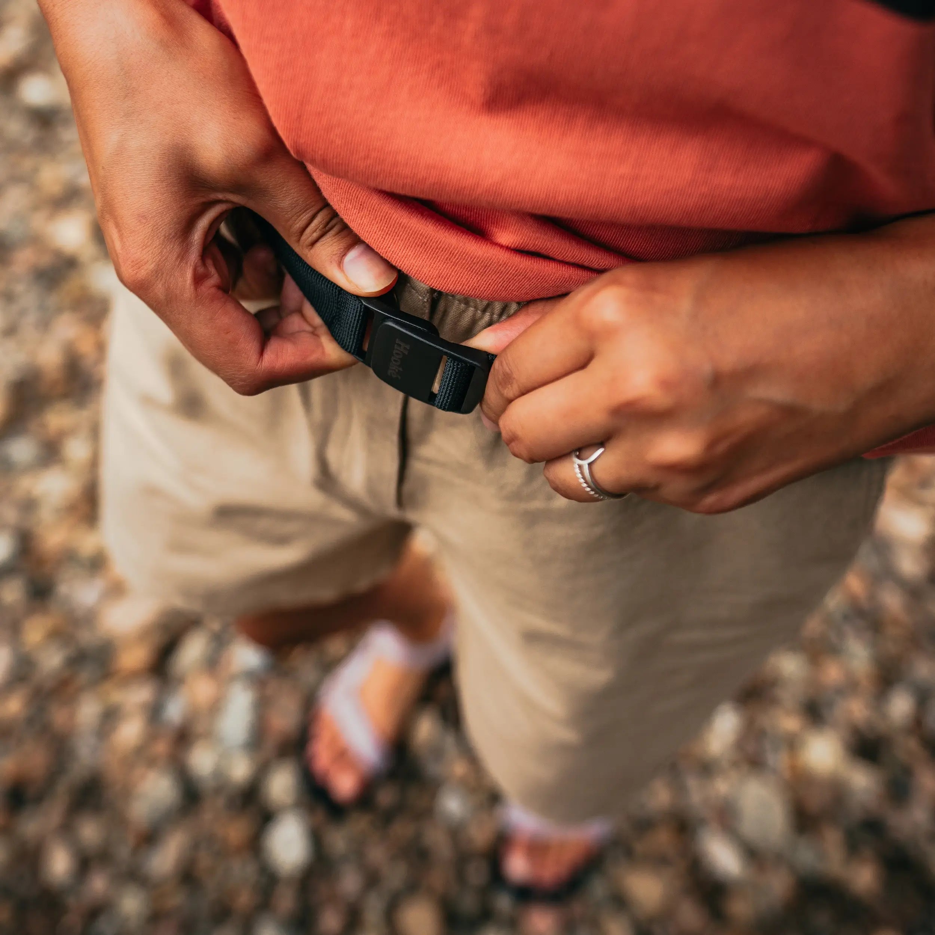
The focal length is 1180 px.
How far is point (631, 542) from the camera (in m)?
0.564
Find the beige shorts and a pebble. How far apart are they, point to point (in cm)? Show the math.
Beige shorts: pixel (507, 550), depth ~ 58.2 cm
Pebble: pixel (762, 812), depth ~ 90.8 cm
Offset across the image ~ 30.5 cm
Depth offset = 90.8 - 58.2 = 32.6 cm
Straight-line distance = sqrt(offset across the image**2 + depth offset**2) = sqrt(30.5**2 + 32.6**2) = 44.6 cm
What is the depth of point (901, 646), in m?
0.977
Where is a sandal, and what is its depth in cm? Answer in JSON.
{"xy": [350, 700], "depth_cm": 94.2}
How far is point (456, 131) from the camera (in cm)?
46.8
